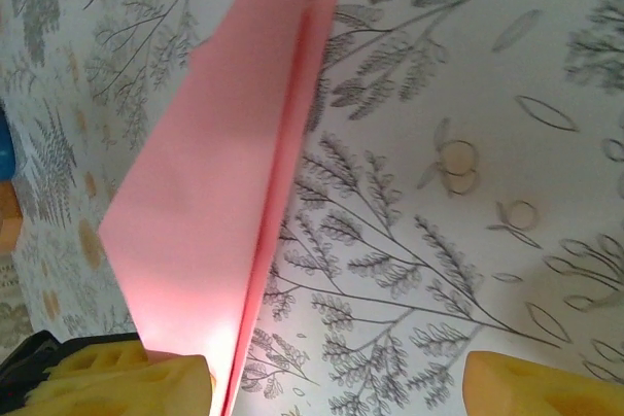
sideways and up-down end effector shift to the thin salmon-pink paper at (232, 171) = left by 33 mm, up by 31 mm
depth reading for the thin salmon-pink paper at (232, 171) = 130 mm
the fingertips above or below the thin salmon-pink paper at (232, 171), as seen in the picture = below
